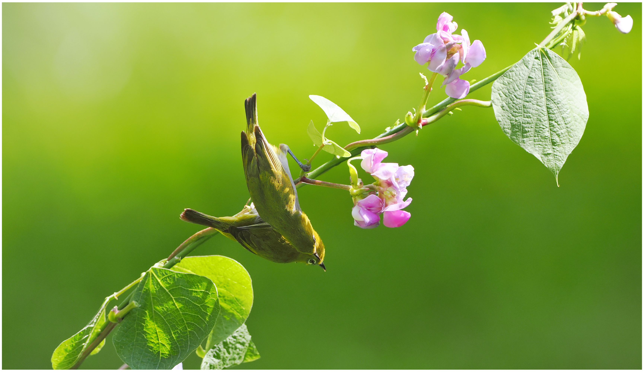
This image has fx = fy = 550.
(1) Depth-wise, which is further back, the small green bird at pixel (276,187) or the surface at (578,116)?
Solution: the small green bird at pixel (276,187)
(2) Check if the surface at (256,148) is closer to camera than the purple-pink blossom at pixel (450,55). (Y/N)
Solution: N
(3) The large green leaf at pixel (542,107) further away than the surface at (244,285)? (Y/N)
Solution: N
(4) From where this photo was taken, how far away is the vine stem at pixel (337,161), in cm?
Solution: around 30.7cm
(5) How far back from the lens is the surface at (522,98), in cm?
Solution: around 30.2cm
(6) Between the vine stem at pixel (337,161) and the small green bird at pixel (276,187), how far is it, in cm?
Solution: around 6.3cm
